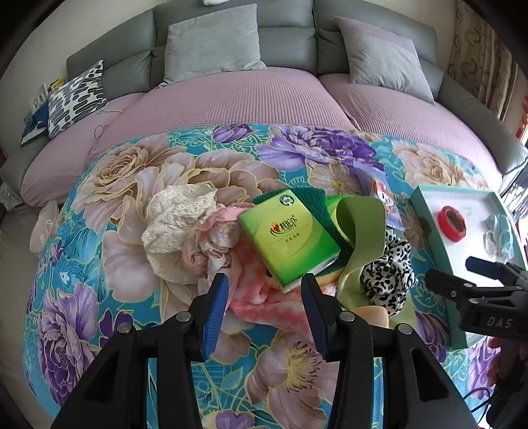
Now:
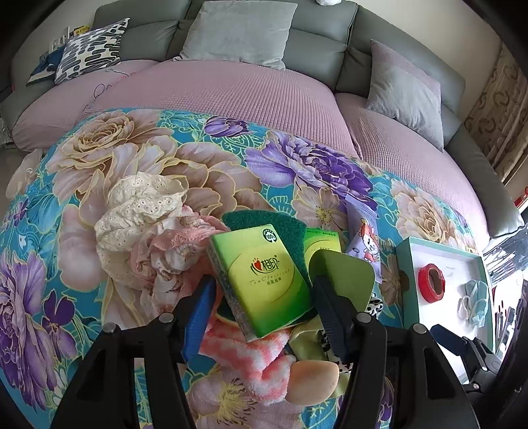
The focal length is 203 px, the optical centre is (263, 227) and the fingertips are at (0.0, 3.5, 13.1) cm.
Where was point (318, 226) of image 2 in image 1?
[337, 194]
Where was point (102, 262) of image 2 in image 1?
[154, 268]
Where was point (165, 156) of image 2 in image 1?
[187, 169]
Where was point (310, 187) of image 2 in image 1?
[320, 164]
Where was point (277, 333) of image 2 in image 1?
[325, 287]
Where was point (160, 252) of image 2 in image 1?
[207, 236]
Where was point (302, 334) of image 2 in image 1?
[346, 286]
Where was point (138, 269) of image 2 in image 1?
[191, 261]
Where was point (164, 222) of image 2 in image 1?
[204, 218]
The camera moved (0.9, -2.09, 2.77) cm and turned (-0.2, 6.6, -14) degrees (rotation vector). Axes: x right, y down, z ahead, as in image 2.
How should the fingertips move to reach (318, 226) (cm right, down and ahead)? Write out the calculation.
Match in image 1: (337, 194)
Lens distortion: too large to triangulate
Depth ≈ 22.9 cm
Right of the camera ≈ 6.4 cm
Down from the camera ≈ -0.1 cm
From the fingertips = (right, down, depth) − fingertips = (6.4, -0.1, 22.9) − (0.0, 3.5, 13.1) = (6.4, -3.6, 9.8) cm
Would the fingertips close on that exact spot? no
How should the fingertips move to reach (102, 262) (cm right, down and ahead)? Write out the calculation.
Match in image 1: (154, 268)
Lens distortion: too large to triangulate
Depth ≈ 13.9 cm
Right of the camera ≈ -14.5 cm
Down from the camera ≈ 3.2 cm
From the fingertips = (right, down, depth) − fingertips = (-14.5, 3.2, 13.9) − (0.0, 3.5, 13.1) = (-14.5, -0.3, 0.8) cm
Would the fingertips close on that exact spot? no
